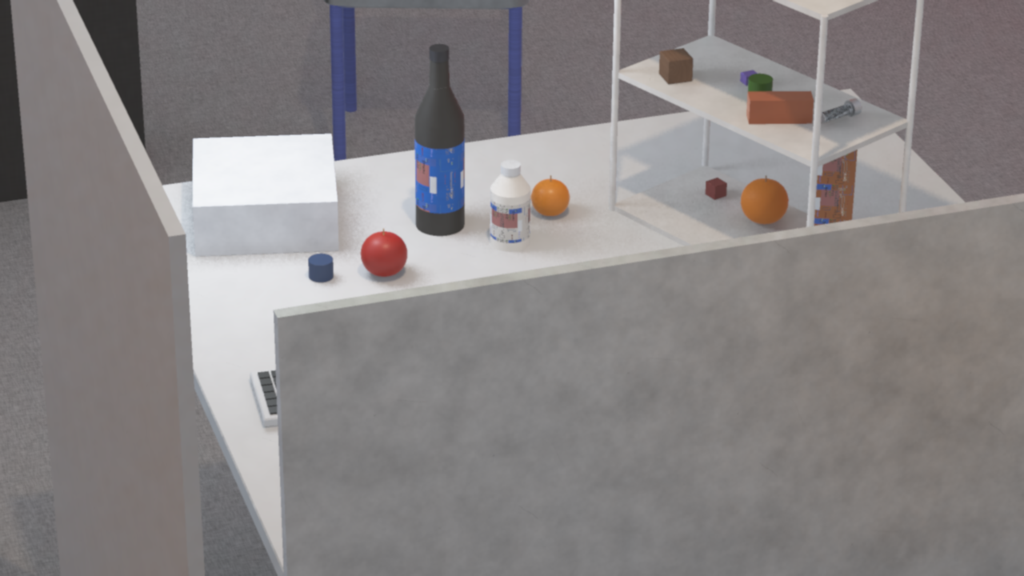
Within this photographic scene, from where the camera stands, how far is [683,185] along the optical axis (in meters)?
4.46

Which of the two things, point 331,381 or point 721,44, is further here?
point 721,44

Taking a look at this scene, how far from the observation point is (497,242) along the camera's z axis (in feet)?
14.06

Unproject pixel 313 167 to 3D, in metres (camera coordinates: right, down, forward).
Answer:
(-0.307, -0.186, 4.337)

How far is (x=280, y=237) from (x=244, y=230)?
56mm

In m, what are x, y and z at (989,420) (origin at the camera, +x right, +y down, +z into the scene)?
(0.632, 0.175, 3.718)

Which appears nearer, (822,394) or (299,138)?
(822,394)

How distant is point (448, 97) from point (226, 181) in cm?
36.7

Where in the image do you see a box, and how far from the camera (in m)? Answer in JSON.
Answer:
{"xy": [264, 195], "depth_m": 4.254}

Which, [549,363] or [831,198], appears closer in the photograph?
[549,363]

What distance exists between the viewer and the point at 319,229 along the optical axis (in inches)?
167.75

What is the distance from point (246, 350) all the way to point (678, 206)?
77.6 cm

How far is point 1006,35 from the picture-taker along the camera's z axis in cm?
687.6

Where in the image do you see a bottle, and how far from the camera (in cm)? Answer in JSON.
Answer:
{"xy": [510, 209], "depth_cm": 424.9}

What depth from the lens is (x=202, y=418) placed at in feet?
17.43

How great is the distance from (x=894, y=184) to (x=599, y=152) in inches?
18.97

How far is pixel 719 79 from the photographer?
168.04 inches

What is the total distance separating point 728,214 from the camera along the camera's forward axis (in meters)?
4.38

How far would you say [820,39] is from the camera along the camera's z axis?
3.93 meters
